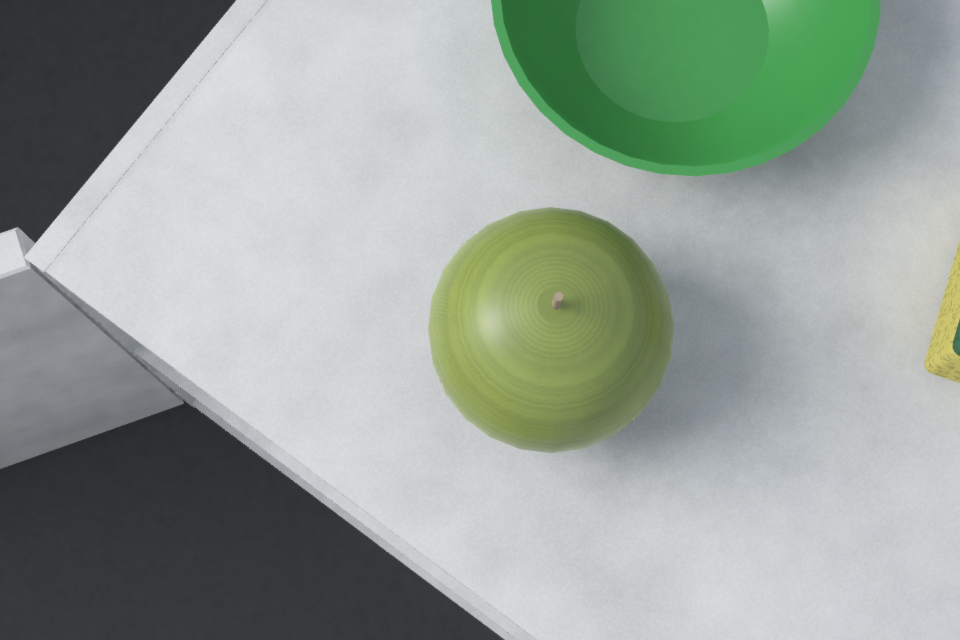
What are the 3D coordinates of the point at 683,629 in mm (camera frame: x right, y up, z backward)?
(60, -91, -464)

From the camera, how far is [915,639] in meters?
0.464

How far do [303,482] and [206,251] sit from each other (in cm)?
26.5

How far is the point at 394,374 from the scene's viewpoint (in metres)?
0.480

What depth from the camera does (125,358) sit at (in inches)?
24.80

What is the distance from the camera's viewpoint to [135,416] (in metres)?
0.736

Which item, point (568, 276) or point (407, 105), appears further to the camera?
point (407, 105)

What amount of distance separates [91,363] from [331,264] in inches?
6.82

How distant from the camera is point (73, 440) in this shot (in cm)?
73.7

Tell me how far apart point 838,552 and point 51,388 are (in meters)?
0.327

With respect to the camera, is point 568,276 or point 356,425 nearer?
point 568,276

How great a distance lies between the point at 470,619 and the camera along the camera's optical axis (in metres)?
0.729

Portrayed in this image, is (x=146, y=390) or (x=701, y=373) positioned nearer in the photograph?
(x=701, y=373)

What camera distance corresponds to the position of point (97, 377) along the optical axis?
643 mm

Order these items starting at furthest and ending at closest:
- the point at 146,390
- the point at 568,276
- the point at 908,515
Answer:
the point at 146,390
the point at 908,515
the point at 568,276

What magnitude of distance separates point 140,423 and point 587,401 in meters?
0.377

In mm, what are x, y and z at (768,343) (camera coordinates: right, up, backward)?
(89, -7, -482)

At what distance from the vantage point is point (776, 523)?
18.54 inches

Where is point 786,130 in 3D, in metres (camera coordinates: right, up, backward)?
(0.092, 0.057, -0.470)

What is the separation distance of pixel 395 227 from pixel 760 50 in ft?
0.422

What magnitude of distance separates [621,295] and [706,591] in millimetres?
102

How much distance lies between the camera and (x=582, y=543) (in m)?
0.469

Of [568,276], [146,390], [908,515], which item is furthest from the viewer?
[146,390]
